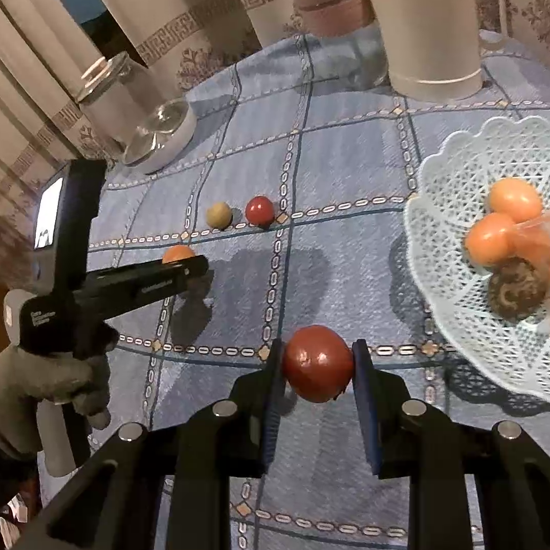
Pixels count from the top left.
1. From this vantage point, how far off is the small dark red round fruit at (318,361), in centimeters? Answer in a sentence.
The depth of the small dark red round fruit at (318,361) is 10.6 cm.
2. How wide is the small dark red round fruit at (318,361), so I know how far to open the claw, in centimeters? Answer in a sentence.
From the image, the width of the small dark red round fruit at (318,361) is estimated at 2.7 cm.
